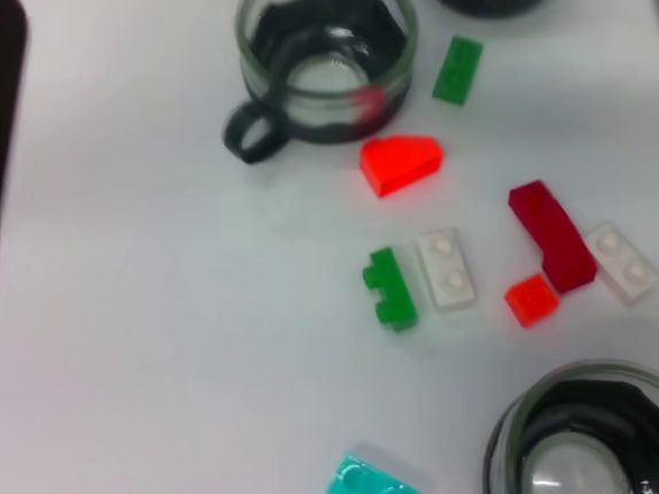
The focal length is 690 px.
**Would a hand coming straight in from the left edge of the frame pass the white block near <628, 275>'s horizontal position before reaching the green block near <452, 85>'s?**
no

**If this photo were rotated 90 degrees clockwise, would the white block near <628, 275> be below or above the blue block near <356, 477>?**
below

**Moving your eyes upward from the bottom of the picture, which do you hit first: the blue block near <356, 477> or the green block near <452, 85>?**
the blue block

